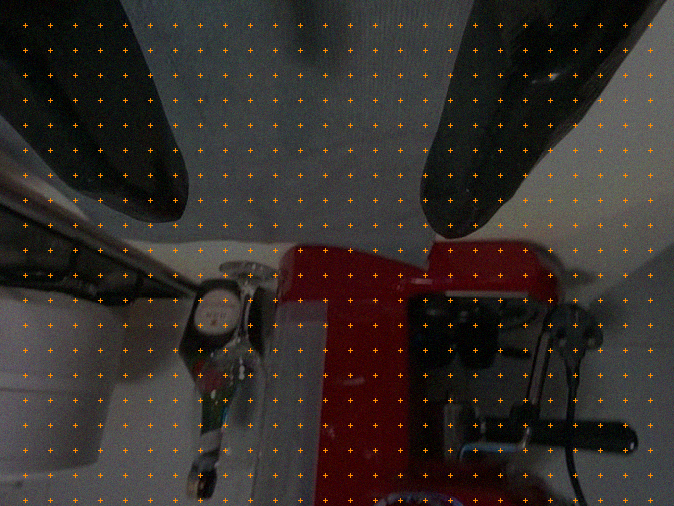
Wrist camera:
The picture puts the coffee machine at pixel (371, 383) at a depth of 34.1 centimeters.
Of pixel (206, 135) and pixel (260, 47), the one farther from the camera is pixel (206, 135).
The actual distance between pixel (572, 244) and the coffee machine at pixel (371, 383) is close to 19.3 centimeters.
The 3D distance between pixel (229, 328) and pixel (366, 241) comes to 21.8 centimeters.
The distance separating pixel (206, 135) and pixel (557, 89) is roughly 19.9 centimeters.
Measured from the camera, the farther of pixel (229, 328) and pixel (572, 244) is pixel (229, 328).
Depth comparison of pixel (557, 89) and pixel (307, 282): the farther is pixel (307, 282).
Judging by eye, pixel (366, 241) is 35.4 centimeters from the camera.
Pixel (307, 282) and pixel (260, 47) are 23.5 centimeters apart.
